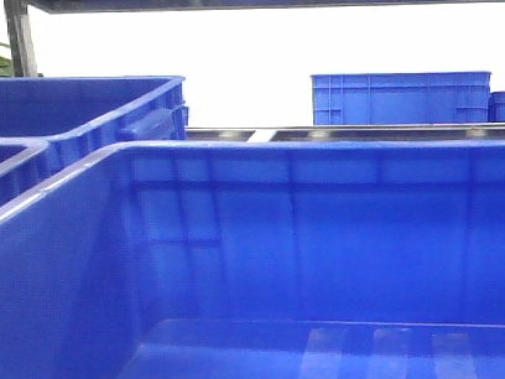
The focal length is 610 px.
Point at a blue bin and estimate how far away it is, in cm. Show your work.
Location: (375, 98)
Edge pixels: (314, 99), (488, 97)
Size in pixels = √((488 − 314)² + (99 − 97)²) = 174 px
Physical size ≈ 41.8 cm
Depth = focal length × physical size ÷ size in pixels = 610 × 41.8 ÷ 174 = 146.5 cm
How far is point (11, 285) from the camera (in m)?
0.348
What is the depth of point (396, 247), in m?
0.496
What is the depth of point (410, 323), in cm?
52.6
